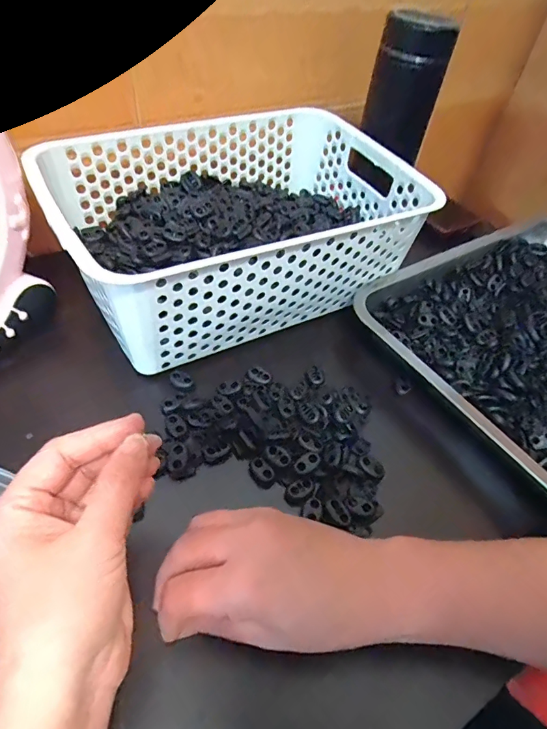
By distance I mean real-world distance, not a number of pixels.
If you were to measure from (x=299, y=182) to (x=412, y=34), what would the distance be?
185 millimetres

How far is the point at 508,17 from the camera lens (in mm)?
841

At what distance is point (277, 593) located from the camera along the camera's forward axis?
8.35 inches

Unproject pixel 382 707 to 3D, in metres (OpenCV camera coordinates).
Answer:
(0.069, 0.215, 0.282)

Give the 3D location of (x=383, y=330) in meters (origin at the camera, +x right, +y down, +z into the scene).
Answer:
(0.094, -0.029, 0.384)

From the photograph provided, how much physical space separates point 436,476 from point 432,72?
1.364 ft

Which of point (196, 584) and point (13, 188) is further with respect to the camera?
point (13, 188)

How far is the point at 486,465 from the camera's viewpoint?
0.361 m

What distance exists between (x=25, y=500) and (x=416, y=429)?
0.999 feet

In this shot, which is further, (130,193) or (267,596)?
(130,193)

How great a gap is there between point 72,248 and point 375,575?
268mm

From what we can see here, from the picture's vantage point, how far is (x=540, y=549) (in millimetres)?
261

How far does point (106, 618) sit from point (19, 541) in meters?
0.049

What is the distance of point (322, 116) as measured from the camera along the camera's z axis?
20.07 inches

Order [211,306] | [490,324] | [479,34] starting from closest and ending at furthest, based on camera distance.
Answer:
1. [211,306]
2. [490,324]
3. [479,34]

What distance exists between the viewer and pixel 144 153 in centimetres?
45.1

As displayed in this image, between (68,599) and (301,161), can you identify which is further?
(301,161)

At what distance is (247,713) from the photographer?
0.273m

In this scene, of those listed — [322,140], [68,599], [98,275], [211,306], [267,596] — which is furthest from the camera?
[322,140]

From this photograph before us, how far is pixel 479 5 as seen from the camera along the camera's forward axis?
0.931 metres

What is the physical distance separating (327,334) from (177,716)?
31.3cm

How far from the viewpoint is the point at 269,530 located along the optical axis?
0.227 metres

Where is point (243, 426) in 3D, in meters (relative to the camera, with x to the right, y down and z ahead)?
(-0.023, 0.046, 0.335)
